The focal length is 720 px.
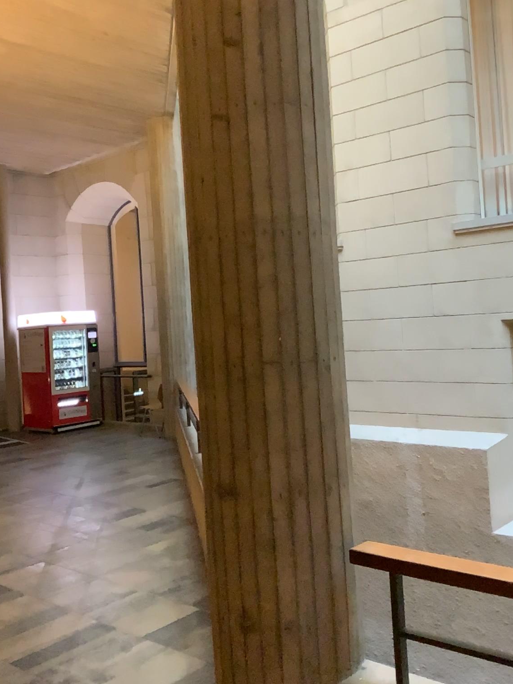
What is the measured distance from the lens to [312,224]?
2.39 m

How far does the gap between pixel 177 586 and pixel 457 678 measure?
2534mm

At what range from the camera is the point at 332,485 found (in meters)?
2.46

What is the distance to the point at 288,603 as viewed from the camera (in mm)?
2391

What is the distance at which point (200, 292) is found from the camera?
8.00 feet

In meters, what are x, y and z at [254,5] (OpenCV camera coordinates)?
(0.00, -1.11, 2.32)

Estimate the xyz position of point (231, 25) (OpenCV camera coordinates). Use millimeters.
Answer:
(-84, -1054, 2341)

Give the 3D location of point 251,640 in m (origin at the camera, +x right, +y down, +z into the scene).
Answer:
(-0.02, 0.98, 2.43)

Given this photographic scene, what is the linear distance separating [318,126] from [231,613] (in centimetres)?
167

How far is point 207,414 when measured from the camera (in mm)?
2508

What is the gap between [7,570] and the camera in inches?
199

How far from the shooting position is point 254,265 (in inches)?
92.7

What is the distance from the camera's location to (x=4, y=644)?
3923 millimetres

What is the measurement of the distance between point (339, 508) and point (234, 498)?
1.22 ft

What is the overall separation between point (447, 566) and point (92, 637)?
245 cm

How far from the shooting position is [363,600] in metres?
2.59

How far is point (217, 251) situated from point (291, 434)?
0.65m
